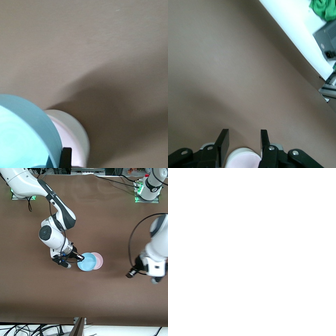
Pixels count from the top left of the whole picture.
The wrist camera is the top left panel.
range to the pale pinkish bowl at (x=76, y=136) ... 22.7 cm.
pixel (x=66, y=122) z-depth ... 23.4 cm.
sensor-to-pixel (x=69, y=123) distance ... 23.9 cm.
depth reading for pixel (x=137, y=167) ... 25.1 cm.
